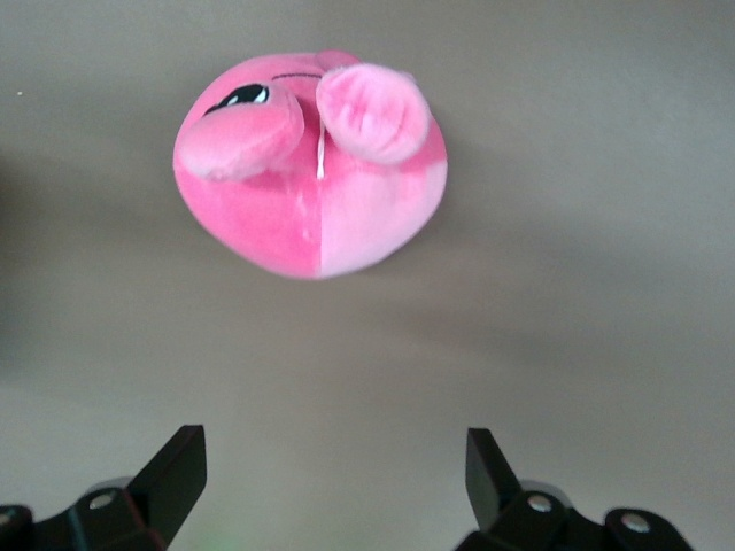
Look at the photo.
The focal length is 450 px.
Verify: the surface at 637,481 has smaller depth from the camera than the surface at 324,280.
Answer:
No
Which is farther out, the surface at 249,126 or the surface at 46,49?
Answer:
The surface at 46,49
Any idea how far the surface at 324,280 is from the surface at 233,339?
Answer:
11.3 centimeters
Using depth, how far is the surface at 249,126 from the surface at 46,49?
Answer:
28.7 centimeters
Tell me if the surface at 233,339 is farther away than the surface at 139,526.
Answer:
Yes
